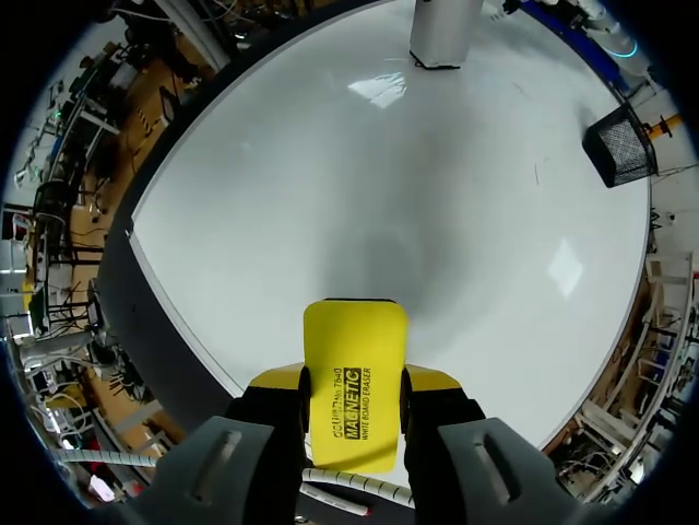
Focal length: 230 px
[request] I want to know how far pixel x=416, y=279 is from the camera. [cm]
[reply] 16.2cm
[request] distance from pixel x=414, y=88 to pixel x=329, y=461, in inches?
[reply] 11.2in
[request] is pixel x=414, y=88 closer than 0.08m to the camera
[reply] No
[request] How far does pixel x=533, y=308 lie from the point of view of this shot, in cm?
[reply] 15.5cm
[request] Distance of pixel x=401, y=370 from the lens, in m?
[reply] 0.093m
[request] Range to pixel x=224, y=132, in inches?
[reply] 6.9in
